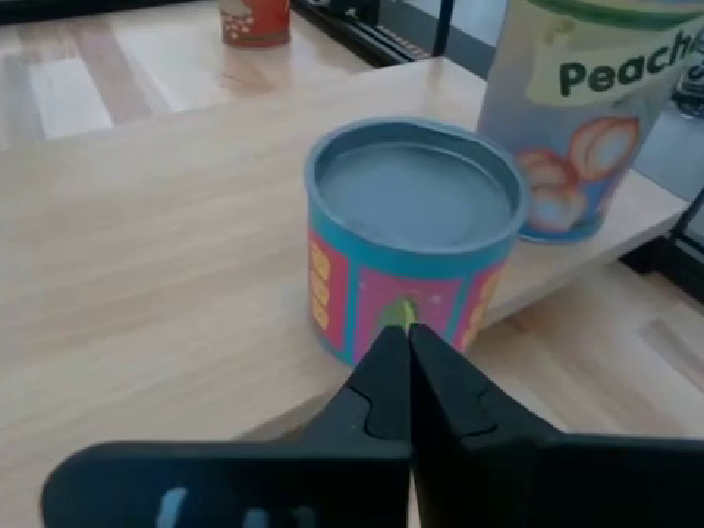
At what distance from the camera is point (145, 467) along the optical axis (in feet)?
0.117

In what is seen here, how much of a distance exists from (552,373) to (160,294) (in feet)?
0.556

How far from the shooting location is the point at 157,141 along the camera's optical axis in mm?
247

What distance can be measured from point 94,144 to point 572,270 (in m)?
0.238

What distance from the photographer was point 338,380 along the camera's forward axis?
154mm

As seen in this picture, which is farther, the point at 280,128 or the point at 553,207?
the point at 280,128

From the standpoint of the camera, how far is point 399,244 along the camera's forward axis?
4.73 inches

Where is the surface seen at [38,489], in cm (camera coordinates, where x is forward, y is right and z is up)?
(12.5, -8.3, -5.9)

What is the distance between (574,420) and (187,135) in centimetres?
23.0

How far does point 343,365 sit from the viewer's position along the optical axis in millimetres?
158

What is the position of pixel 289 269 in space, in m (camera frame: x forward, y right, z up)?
(0.186, -0.024, -0.002)

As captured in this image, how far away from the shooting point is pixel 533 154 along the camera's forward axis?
18.4cm

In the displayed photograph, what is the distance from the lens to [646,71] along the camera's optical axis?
0.155 meters

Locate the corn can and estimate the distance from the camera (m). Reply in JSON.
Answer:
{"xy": [414, 253], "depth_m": 0.119}

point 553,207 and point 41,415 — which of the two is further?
point 553,207

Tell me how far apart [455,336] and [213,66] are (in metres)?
0.378

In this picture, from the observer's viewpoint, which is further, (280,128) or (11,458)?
(280,128)

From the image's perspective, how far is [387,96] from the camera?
0.293 meters
